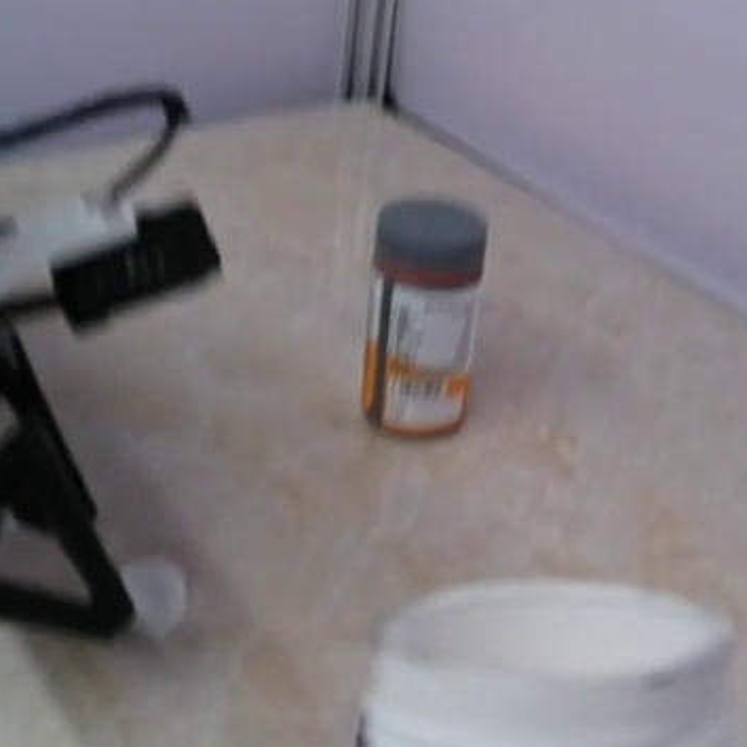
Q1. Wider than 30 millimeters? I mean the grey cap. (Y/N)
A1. Y

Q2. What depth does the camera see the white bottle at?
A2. 59 millimeters

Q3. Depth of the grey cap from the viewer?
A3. 480 millimeters

